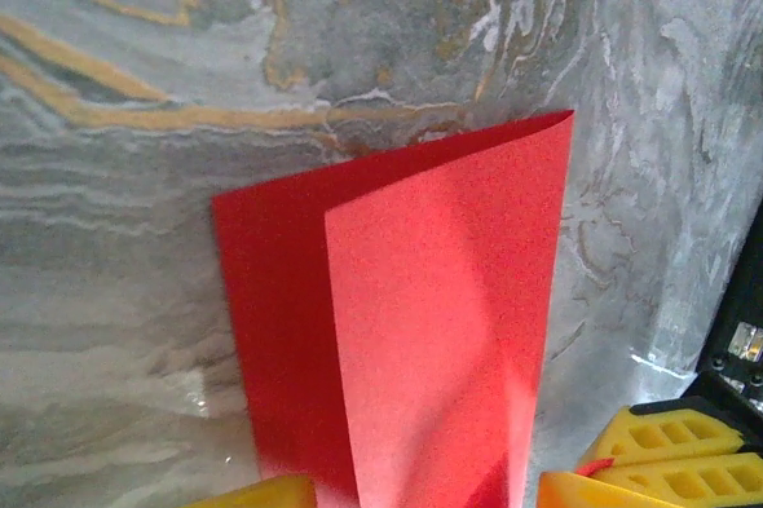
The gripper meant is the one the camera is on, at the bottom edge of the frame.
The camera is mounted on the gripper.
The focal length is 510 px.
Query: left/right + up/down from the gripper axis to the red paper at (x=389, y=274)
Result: left by 6 millimetres; up by 41 millimetres
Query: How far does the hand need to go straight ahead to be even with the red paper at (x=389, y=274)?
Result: 9 millimetres
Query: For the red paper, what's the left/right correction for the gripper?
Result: left by 6 millimetres
